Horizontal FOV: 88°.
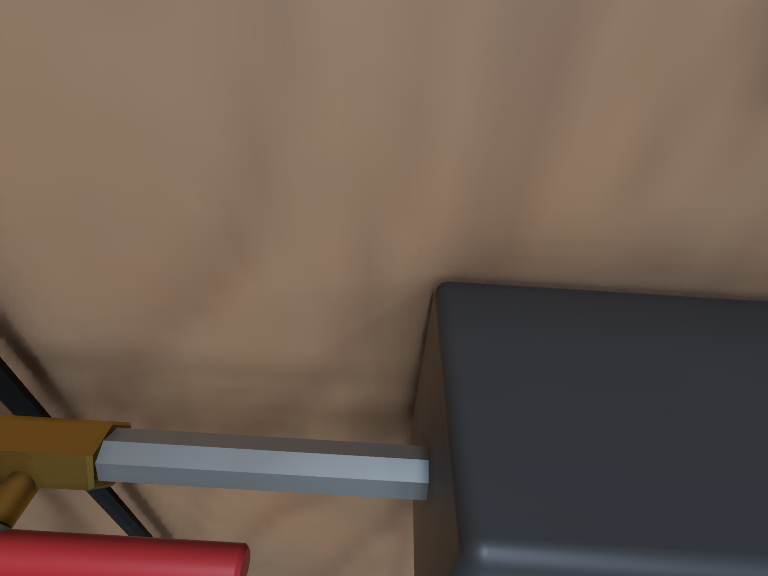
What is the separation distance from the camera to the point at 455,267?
17.6 cm

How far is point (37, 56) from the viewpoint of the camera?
129mm

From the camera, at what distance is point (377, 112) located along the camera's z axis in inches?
5.34

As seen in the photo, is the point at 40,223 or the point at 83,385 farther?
the point at 83,385

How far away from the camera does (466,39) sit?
0.12 metres

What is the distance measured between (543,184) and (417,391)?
0.14 meters

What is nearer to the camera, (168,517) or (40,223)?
(40,223)

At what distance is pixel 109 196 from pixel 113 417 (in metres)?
0.17

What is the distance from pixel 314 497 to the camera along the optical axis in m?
0.33

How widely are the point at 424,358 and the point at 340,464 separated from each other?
0.210 ft

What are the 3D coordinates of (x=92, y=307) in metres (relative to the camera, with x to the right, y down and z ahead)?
(-0.147, 0.010, 0.199)

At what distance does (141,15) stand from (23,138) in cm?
7.0

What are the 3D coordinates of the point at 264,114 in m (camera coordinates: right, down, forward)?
(-0.042, -0.060, 0.137)

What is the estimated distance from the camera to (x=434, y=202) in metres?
0.16

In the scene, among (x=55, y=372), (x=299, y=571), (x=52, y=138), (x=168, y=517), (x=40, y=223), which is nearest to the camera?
(x=52, y=138)

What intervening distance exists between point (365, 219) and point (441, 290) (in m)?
0.04

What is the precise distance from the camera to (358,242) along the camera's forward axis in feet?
0.56

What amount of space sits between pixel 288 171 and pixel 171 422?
20.5cm

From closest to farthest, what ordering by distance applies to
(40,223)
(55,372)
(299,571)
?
(40,223)
(55,372)
(299,571)

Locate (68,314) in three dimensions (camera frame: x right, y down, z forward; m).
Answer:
(-0.162, 0.014, 0.203)

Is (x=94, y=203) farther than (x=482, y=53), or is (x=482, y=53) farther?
(x=94, y=203)

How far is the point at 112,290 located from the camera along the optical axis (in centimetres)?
19.2

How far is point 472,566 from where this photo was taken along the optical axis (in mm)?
95
